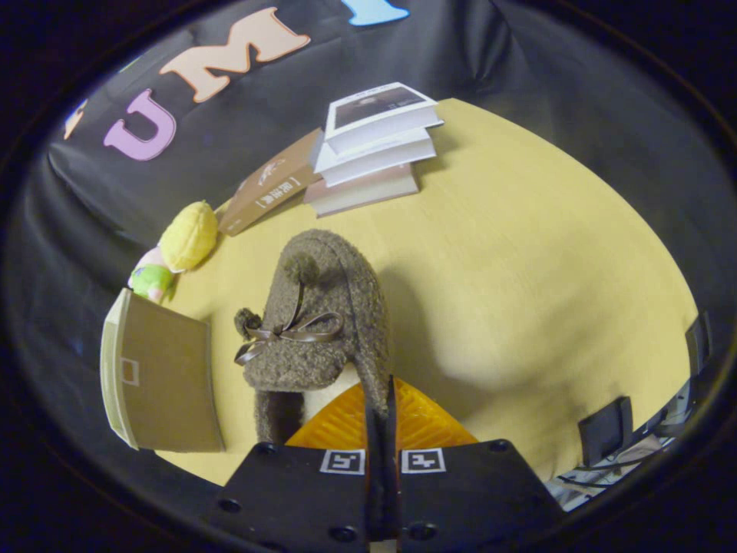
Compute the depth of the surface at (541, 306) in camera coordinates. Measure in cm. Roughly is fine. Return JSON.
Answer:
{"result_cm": 21}
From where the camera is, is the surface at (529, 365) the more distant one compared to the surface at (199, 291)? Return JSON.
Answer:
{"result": false}
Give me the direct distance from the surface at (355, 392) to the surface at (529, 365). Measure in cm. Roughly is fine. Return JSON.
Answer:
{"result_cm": 17}
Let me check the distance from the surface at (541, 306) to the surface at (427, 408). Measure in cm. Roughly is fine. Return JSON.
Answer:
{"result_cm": 19}
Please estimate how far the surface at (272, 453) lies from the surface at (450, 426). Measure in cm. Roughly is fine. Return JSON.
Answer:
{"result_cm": 7}
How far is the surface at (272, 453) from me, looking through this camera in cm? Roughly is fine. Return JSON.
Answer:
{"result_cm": 6}
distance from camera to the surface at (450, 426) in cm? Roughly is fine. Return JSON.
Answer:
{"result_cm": 9}
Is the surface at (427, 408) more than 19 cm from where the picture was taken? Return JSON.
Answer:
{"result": false}
